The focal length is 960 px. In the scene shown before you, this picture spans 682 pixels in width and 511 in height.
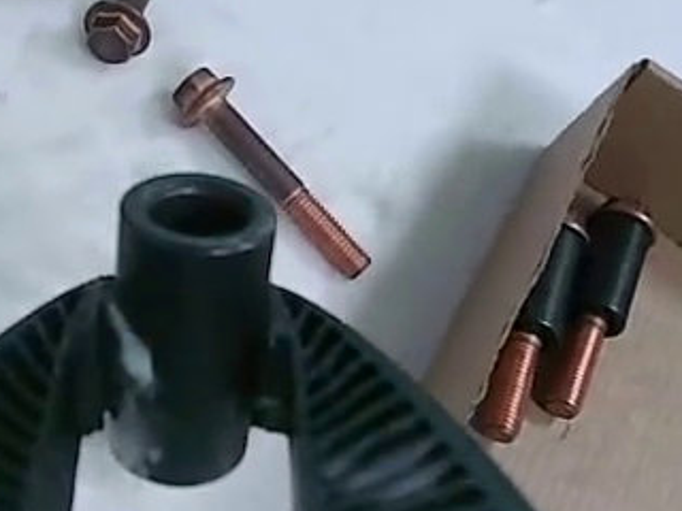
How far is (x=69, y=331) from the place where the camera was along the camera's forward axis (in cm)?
11.9

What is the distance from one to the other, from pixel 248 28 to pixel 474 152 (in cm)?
8.2

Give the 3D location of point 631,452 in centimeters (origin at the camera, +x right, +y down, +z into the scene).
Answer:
(7.8, 5.3, 27.9)

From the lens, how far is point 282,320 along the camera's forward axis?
0.125 meters

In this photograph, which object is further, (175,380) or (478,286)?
(478,286)

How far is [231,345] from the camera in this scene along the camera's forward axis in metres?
0.121

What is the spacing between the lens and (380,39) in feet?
1.046

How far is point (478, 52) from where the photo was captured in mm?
333

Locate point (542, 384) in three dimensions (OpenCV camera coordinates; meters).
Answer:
(0.054, 0.034, 0.274)

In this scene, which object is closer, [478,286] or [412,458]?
[412,458]

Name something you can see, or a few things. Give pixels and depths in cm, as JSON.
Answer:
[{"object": "black cylindrical sleeve", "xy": [199, 258], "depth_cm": 11.4}]

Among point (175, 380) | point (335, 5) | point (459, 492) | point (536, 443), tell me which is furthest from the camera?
point (335, 5)

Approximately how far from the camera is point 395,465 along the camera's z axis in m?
0.099

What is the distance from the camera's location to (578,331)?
0.278 meters

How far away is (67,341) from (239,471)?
12.8cm

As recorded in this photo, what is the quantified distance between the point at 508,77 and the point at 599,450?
12.6 cm

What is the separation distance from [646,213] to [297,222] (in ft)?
0.347

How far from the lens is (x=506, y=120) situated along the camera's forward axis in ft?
1.057
